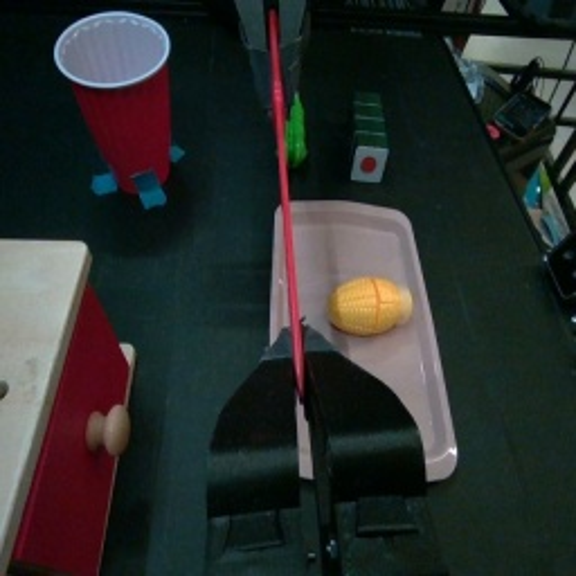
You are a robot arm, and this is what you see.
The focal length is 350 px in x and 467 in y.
estimated depth of the flat salmon-pink plastic board: 0.316 metres
the small yellow oblong corn observed depth: 0.303 metres
the small yellow oblong corn longest visible dimension: 0.078 metres
